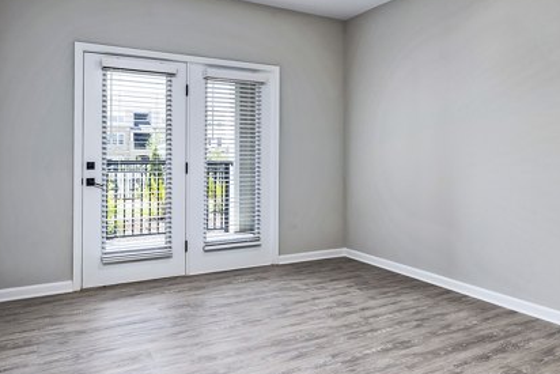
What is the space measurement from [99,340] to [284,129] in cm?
292

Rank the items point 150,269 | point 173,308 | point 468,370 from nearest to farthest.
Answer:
point 468,370, point 173,308, point 150,269

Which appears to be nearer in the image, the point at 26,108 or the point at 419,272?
the point at 26,108

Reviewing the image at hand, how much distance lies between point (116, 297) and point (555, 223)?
3.53 m

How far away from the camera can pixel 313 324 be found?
10.6ft

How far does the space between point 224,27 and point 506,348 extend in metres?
3.75

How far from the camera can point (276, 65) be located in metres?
4.82

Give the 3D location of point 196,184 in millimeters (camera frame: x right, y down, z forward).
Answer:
(-854, -31, 4390)

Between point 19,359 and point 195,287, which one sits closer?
point 19,359

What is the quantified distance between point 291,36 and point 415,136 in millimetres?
1806

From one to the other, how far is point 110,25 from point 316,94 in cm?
238

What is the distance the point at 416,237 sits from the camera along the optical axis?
4.46 m

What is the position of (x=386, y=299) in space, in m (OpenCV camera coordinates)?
(0.91, 0.96, 3.80)

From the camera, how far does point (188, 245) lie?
4.39m

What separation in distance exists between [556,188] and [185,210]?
319cm

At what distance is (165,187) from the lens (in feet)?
13.9

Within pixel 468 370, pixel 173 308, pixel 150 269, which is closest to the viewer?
pixel 468 370

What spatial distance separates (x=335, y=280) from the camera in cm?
435

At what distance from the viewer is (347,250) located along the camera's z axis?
5400 millimetres

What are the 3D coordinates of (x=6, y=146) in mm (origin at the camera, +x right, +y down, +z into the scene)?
(-2293, -342, 3540)

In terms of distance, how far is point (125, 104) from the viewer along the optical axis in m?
4.01

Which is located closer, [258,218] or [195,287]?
[195,287]

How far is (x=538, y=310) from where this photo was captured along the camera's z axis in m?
3.44
